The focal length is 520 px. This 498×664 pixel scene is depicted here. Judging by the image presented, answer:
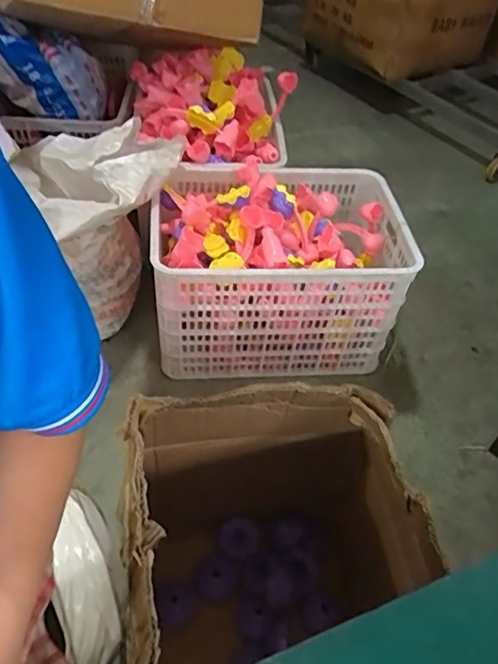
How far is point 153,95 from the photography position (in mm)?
1508

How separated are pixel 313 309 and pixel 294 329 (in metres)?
0.080

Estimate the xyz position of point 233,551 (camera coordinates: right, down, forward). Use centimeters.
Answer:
(-3.1, 45.4, 108.1)

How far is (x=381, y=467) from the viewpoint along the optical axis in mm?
798

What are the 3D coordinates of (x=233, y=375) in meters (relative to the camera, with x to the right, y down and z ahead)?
(-0.041, 0.118, 1.406)

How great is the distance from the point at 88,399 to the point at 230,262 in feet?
3.107

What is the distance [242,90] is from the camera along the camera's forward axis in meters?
1.465

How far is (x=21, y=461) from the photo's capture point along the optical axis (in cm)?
30.7

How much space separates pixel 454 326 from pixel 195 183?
83.9 centimetres

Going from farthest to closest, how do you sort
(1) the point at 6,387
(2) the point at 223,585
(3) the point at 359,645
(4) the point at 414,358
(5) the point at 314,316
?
(4) the point at 414,358
(5) the point at 314,316
(2) the point at 223,585
(3) the point at 359,645
(1) the point at 6,387

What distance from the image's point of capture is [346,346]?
137.0cm

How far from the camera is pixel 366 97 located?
2444mm

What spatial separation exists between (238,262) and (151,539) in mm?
757

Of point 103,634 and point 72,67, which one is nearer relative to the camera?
point 103,634

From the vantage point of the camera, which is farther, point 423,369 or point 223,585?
point 423,369

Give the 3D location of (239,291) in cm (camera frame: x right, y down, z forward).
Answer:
(-2.3, -9.3, 118.9)

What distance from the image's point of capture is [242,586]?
1.035 metres

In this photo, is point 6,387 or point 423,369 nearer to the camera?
point 6,387

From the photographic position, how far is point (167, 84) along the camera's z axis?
1.455 metres

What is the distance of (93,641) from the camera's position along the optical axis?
1.791 feet

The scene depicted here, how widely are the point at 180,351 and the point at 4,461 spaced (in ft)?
3.400

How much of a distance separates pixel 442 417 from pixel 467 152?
4.722 ft

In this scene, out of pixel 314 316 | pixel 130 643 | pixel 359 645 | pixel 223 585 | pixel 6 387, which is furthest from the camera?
pixel 314 316
